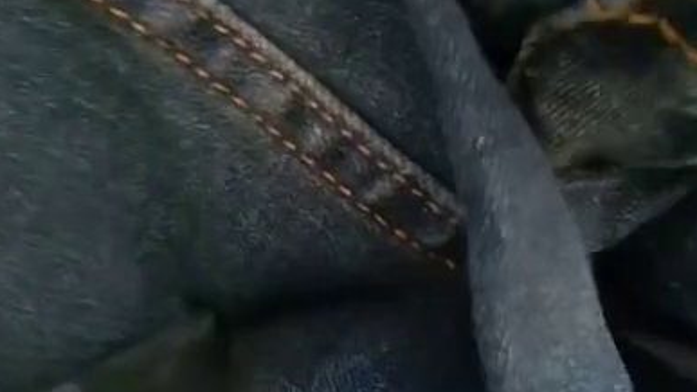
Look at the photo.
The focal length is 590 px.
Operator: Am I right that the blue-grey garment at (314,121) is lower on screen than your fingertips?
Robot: no
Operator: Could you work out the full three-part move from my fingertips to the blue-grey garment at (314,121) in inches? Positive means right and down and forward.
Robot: [-0.7, -1.5, 0.3]
